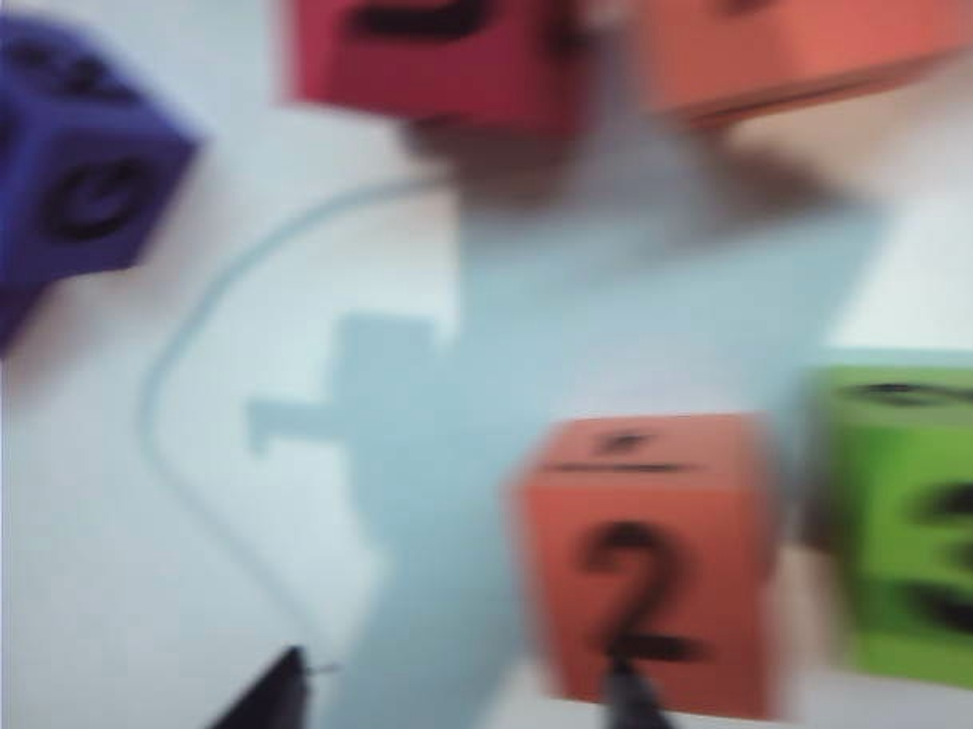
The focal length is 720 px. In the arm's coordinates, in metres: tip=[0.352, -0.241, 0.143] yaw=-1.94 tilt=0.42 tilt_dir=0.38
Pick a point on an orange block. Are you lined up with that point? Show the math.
Orange block: at (644, 510)
Spot straight below the gripper: (560, 517)
Error right in the picture ≈ 0.017 m
Error up in the picture ≈ 0.003 m
Picture right, in the arm's axes = (cos(yaw), sin(yaw)) = (cos(-1.94), sin(-1.94)) = (-0.361, -0.933)
Picture up, in the arm's axes = (-sin(yaw), cos(yaw)) = (0.933, -0.361)
Move = error right · picture right + error up · picture up = 0.017 · (-0.361, -0.933) + 0.003 · (0.933, -0.361) = (-0.003, -0.017) m
Goal = tip + move = (0.352, -0.241) + (-0.003, -0.017) = (0.349, -0.258) m
Distance to move = √((-0.003)² + (-0.017)²) = 0.017 m
Lined up (within 0.02 m)? 0.017 < 0.02, so yes
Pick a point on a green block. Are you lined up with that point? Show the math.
Green block: at (924, 440)
Spot straight below the gripper: (560, 517)
Error right in the picture ≈ 0.064 m
Error up in the picture ≈ 0.023 m
Picture right, in the arm's axes = (cos(yaw), sin(yaw)) = (cos(-1.94), sin(-1.94)) = (-0.361, -0.933)
Picture up, in the arm's axes = (-sin(yaw), cos(yaw)) = (0.933, -0.361)
Move = error right · picture right + error up · picture up = 0.064 · (-0.361, -0.933) + 0.023 · (0.933, -0.361) = (-0.002, -0.068) m
Goal = tip + move = (0.352, -0.241) + (-0.002, -0.068) = (0.350, -0.309) m
Distance to move = √((-0.002)² + (-0.068)²) = 0.068 m
Lined up (within 0.02 m)? 0.068 ≥ 0.02, so no
